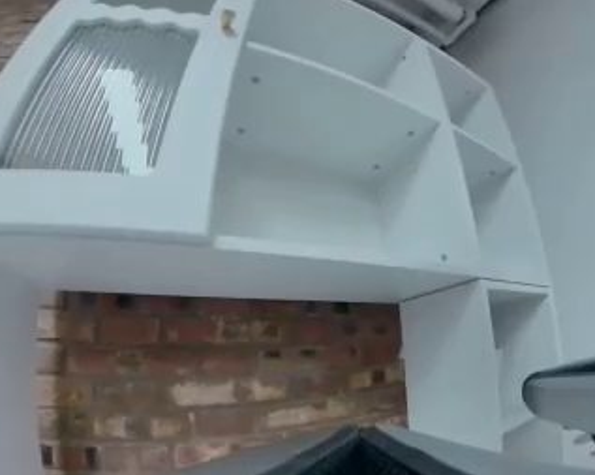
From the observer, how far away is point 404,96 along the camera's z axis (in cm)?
65.2

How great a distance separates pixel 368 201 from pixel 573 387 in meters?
0.626

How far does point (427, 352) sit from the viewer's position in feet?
1.567

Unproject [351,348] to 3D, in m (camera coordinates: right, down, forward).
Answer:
(0.120, 0.254, 0.606)

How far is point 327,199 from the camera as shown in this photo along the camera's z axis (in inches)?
25.64

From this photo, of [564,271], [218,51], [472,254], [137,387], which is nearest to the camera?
[218,51]

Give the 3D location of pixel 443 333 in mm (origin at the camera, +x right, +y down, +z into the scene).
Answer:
(263, 170, 446)

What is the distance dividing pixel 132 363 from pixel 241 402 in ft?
0.707

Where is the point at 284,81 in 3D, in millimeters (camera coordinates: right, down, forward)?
(-28, -258, 460)

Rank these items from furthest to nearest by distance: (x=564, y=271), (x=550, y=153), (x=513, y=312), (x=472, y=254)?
1. (x=550, y=153)
2. (x=564, y=271)
3. (x=513, y=312)
4. (x=472, y=254)

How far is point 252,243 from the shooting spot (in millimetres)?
292

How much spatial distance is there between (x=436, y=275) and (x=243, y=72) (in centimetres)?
43.6

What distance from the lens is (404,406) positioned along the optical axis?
0.584 meters

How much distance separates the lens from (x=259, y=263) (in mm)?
330

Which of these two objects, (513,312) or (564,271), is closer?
(513,312)

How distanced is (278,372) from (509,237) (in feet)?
2.105

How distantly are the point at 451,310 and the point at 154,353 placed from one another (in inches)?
21.58

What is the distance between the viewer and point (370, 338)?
628mm

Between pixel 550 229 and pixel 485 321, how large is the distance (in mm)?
702

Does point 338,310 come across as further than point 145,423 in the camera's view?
Yes

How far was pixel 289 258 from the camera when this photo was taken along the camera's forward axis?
310mm

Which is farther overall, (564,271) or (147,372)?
(564,271)

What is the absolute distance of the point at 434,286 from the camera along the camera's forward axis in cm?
44.7
